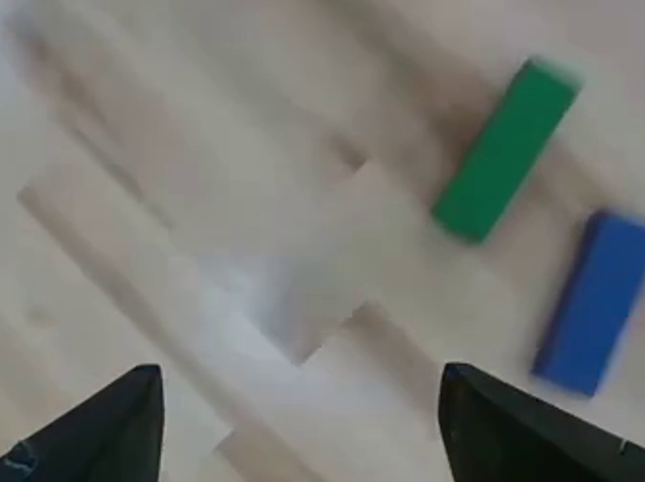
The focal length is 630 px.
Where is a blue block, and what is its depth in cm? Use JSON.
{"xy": [619, 247], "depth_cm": 24.6}
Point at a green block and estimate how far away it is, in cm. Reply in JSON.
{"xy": [542, 90], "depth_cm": 24.7}
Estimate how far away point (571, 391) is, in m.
0.252
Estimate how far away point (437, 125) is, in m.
0.268
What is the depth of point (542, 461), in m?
0.076
